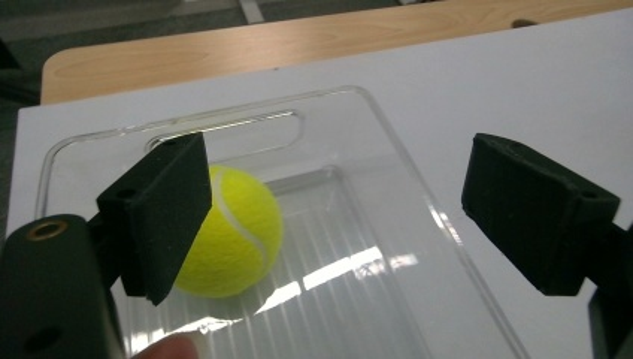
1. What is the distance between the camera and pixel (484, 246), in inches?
8.6 in.
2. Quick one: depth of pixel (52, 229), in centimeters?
6.6 cm.
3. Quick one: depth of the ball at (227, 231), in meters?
0.148 m.
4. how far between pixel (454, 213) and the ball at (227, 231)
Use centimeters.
16.0 cm.
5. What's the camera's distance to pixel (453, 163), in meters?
0.252 m.
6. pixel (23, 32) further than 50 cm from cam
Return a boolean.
True
